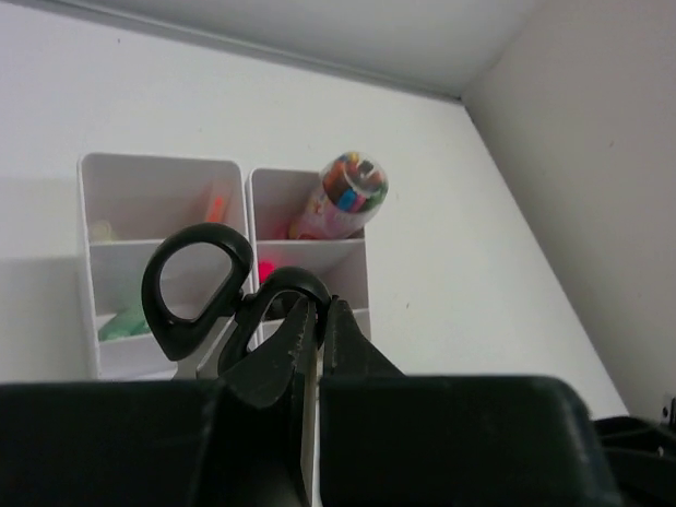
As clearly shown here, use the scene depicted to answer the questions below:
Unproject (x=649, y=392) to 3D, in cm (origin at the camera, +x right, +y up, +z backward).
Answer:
(47.5, -21.2, -63.7)

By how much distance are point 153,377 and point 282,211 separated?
0.161 m

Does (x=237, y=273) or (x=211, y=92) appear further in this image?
(x=211, y=92)

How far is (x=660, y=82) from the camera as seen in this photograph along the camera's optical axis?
1.988 feet

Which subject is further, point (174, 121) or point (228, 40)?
point (228, 40)

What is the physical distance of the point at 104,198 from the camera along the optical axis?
0.274m

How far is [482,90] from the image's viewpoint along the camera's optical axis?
2.789ft

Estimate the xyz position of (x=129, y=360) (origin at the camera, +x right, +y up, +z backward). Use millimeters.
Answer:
(-135, -69, -276)

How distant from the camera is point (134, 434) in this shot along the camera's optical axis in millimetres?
32

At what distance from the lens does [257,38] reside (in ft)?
2.012

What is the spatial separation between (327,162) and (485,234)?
0.269 metres

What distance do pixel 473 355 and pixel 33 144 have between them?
490mm

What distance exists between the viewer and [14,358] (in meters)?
0.287

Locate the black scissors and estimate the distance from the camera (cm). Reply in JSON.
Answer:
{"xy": [151, 295], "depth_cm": 15.3}

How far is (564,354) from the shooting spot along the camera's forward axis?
59.0 cm

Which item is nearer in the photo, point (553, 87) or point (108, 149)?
point (108, 149)

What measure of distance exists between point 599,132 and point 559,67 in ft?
0.453

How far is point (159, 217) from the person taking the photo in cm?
31.1
